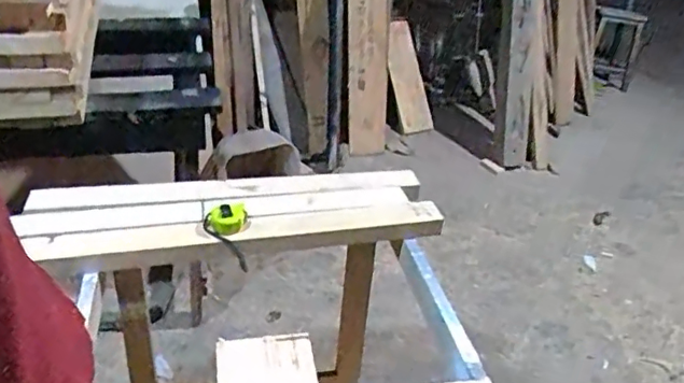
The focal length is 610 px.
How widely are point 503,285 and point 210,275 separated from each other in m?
1.06

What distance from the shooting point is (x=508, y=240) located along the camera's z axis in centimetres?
257.9

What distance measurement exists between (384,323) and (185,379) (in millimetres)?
670

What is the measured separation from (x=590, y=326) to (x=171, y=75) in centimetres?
165.0

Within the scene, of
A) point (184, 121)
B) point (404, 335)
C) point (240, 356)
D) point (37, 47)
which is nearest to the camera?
point (240, 356)

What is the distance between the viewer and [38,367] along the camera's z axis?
29.9cm

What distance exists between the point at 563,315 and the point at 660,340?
317 millimetres

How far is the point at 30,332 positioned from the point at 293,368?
555 mm

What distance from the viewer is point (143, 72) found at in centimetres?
203.8

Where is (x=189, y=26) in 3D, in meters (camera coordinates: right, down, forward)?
(-0.600, -0.649, 2.386)

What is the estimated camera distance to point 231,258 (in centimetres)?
224.6

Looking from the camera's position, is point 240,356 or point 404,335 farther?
point 404,335

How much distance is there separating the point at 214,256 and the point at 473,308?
934mm

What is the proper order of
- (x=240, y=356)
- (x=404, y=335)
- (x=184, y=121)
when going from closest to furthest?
(x=240, y=356), (x=184, y=121), (x=404, y=335)

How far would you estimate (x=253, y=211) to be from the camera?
45.52 inches

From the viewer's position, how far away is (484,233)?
2630mm

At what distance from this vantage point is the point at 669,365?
1964 mm

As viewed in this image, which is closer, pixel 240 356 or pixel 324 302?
pixel 240 356

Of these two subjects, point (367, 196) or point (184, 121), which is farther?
point (184, 121)

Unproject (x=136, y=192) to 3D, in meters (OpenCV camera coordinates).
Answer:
(-0.411, 0.001, 1.216)

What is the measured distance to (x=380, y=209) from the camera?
1164 mm

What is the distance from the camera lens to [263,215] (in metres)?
1.13

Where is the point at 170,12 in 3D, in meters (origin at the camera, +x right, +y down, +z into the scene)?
(-0.766, -0.802, 2.718)
